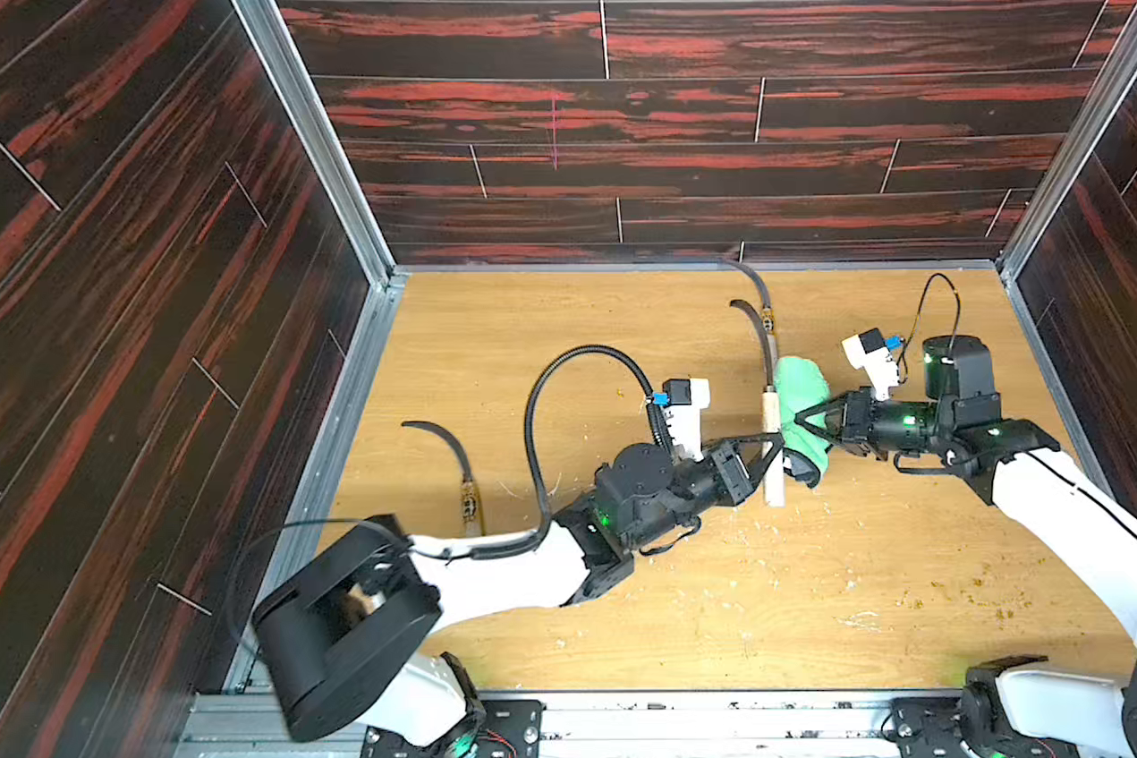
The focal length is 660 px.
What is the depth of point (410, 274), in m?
1.240
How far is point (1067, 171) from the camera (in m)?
1.068
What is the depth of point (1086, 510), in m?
0.519
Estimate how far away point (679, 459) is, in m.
0.729
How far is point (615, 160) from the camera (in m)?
1.056
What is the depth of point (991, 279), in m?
1.214
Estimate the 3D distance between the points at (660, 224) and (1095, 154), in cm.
70.2
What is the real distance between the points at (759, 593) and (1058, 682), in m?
0.358
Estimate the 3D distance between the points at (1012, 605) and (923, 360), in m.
0.402
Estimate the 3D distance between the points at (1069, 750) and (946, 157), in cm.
82.5
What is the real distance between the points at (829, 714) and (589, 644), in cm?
30.0
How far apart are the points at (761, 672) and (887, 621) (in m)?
0.176
